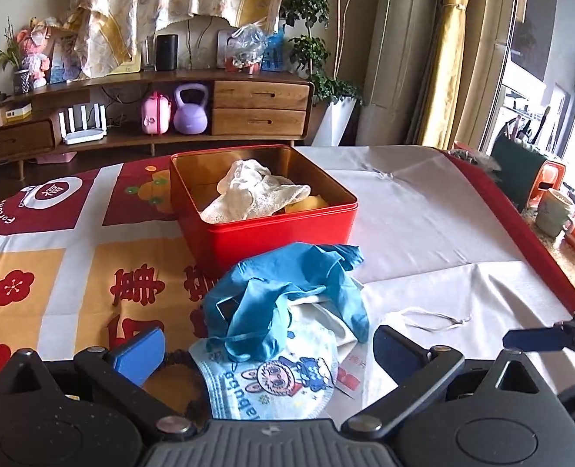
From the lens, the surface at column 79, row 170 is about 1476 mm away.
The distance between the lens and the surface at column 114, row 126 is 1589 mm.
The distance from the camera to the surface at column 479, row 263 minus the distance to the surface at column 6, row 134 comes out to -758 mm.
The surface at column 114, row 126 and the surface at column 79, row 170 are 319 mm apart.
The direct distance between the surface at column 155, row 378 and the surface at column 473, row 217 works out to 526 mm.
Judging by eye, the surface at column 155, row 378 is 211 mm from the camera.
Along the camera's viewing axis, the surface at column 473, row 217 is 496 mm out.
